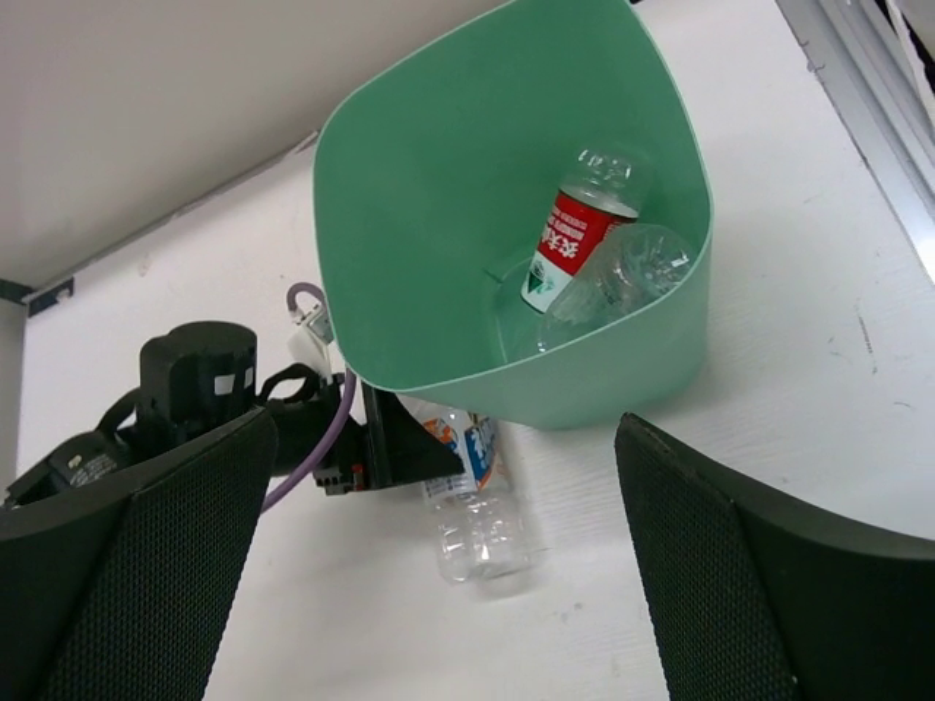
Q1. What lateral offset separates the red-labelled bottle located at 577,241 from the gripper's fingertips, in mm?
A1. Right 85 mm

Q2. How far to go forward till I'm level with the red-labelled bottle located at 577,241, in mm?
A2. ~249 mm

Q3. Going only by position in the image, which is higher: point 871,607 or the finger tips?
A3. The finger tips

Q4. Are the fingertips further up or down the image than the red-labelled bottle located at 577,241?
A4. Down

